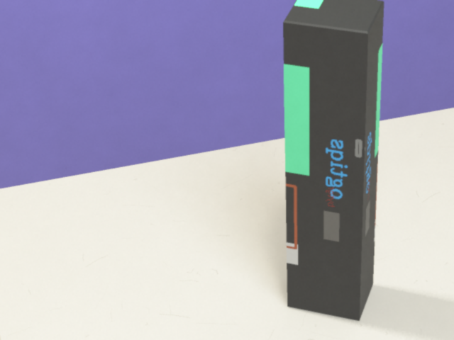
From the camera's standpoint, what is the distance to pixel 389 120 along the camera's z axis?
87.9cm

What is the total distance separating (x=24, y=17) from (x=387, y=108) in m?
0.378

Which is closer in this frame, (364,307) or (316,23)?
(316,23)

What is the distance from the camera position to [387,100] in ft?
4.063

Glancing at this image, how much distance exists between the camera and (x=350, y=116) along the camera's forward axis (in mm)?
634

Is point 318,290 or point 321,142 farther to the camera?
point 318,290

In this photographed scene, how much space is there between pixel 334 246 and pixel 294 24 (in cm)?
13.8

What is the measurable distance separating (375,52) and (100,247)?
0.240m

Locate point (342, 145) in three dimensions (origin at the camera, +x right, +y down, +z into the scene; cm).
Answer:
(6.0, -1.3, 64.6)

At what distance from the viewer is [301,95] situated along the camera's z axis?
637mm

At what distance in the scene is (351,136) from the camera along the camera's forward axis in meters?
0.641

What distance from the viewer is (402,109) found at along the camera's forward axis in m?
1.250

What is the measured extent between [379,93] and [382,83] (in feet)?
1.879

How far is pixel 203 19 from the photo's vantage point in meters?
1.134

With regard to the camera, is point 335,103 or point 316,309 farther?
point 316,309

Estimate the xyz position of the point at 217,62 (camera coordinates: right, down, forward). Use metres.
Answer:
(-0.009, -0.100, 1.164)

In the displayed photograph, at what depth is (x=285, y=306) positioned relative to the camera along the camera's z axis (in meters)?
0.728

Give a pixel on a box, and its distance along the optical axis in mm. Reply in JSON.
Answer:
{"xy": [331, 152], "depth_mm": 651}
